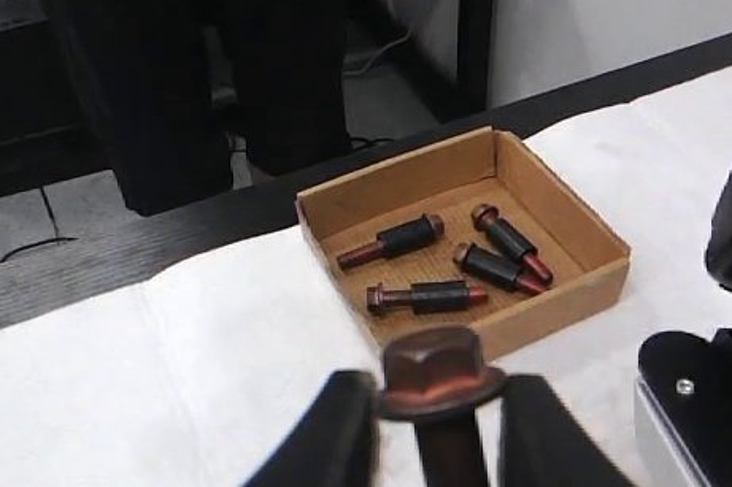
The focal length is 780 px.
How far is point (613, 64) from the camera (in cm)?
123.9
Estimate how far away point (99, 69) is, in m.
0.88
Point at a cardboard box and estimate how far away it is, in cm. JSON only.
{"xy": [477, 167], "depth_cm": 56.8}
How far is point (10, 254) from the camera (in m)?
1.51
